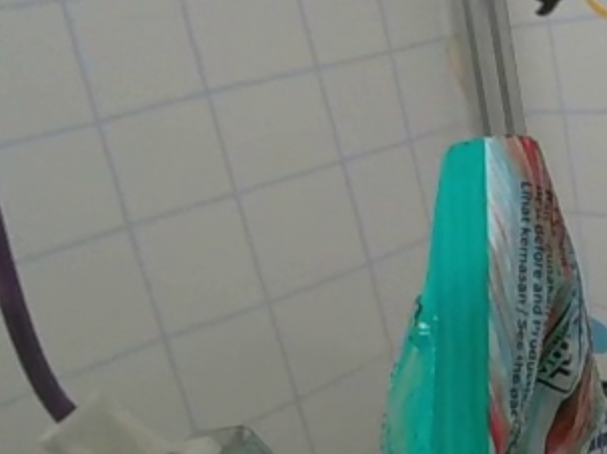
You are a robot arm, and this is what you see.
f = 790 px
Question: Distance of the surface at [461, 421] from the lens, in millimetres? No need to be exact.
Answer: That's 73 mm.

Question: How far from the camera would you say the surface at [1, 159] is, in millimetres? No need to be exact.
Answer: The surface at [1, 159] sits about 504 mm away.

Question: Depth estimate for the surface at [93, 223], please. [millimetres] No need to be exact.
Answer: Maybe 536 mm.

Question: Distance of the surface at [239, 305] from the lens, in millimetres? No need to be exact.
Answer: It's roughly 594 mm from the lens.

